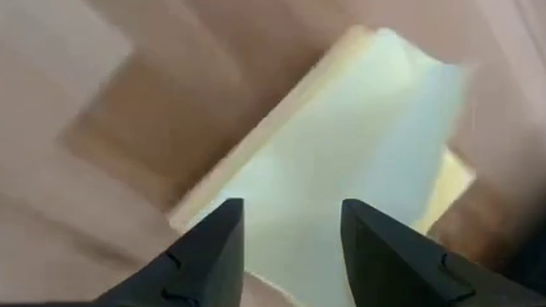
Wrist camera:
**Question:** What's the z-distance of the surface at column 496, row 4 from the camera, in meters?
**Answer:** 0.143 meters.

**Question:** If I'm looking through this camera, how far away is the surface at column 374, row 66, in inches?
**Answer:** 5.2 inches.

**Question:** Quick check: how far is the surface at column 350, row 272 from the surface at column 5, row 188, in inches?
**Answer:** 3.4 inches.

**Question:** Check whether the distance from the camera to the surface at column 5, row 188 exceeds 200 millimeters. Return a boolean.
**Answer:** False

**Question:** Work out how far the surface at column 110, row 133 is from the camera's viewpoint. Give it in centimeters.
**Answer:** 10.7 centimeters.

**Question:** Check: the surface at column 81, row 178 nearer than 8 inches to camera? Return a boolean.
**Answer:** True

